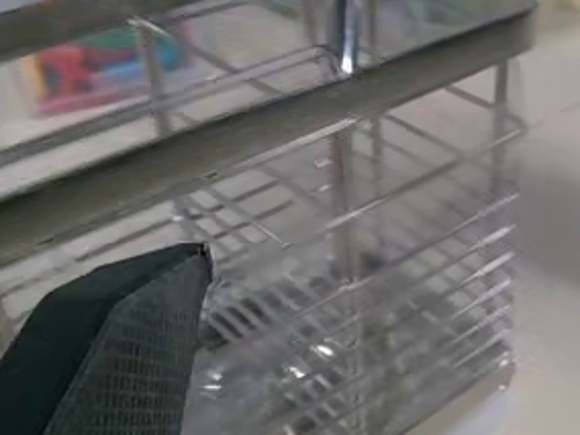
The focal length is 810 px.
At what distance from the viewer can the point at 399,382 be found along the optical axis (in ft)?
0.850

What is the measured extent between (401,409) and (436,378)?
0.051 ft

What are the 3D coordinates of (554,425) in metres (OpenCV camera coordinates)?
(0.086, 0.069, 0.255)

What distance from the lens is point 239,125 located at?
0.159 m

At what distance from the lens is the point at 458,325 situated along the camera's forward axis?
26.5 cm

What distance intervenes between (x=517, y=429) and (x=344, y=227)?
0.309ft

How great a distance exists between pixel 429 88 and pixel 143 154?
0.231 feet

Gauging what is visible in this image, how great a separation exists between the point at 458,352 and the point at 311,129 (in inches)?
4.93

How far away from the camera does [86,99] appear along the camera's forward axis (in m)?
0.476

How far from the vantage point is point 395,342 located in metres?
0.258

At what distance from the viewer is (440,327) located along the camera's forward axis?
0.261m

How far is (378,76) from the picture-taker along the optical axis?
17.4cm

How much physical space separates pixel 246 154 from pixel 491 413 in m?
0.147

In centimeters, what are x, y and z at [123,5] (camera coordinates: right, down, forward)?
(-4.3, -5.6, 21.9)

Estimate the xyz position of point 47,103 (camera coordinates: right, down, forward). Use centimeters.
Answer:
(-13.0, -6.3, 46.4)

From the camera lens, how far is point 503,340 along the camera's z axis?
0.272 m

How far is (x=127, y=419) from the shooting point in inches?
3.08
